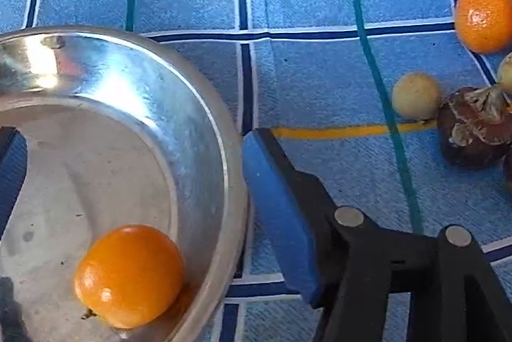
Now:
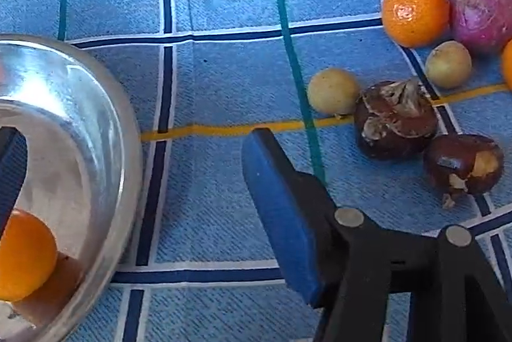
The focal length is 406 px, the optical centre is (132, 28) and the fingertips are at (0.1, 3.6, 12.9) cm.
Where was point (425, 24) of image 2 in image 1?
[498, 31]
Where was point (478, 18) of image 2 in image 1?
out of view
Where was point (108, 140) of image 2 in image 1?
[197, 142]
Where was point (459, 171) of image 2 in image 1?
out of view
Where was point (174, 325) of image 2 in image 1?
[273, 340]
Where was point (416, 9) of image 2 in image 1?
[491, 15]
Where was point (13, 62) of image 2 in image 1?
[82, 55]
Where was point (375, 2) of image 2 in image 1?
[446, 6]
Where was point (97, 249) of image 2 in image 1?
[205, 261]
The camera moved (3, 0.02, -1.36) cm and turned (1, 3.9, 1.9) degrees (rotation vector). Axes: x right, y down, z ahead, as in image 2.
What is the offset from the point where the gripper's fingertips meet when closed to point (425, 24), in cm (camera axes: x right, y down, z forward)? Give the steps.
In image 1: (498, 31)
Lens distortion: too large to triangulate
Depth ~ 19.1 cm
Right of the camera ~ 17.1 cm
Down from the camera ~ -0.2 cm
Offset = (right, down, depth) - fingertips = (17.1, -0.2, 19.1) - (0.1, 3.6, 12.9) = (17.0, -3.8, 6.2) cm
If I closed now, would that point be between the fingertips? no
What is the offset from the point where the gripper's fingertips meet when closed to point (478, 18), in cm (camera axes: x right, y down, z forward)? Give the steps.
In image 1: out of view, so can't triangulate
Depth ~ 16.9 cm
Right of the camera ~ 19.8 cm
Down from the camera ~ -0.6 cm
Offset = (right, down, depth) - fingertips = (19.8, -0.6, 16.9) - (0.1, 3.6, 12.9) = (19.7, -4.2, 4.0) cm
If I closed now, would that point be between the fingertips? no
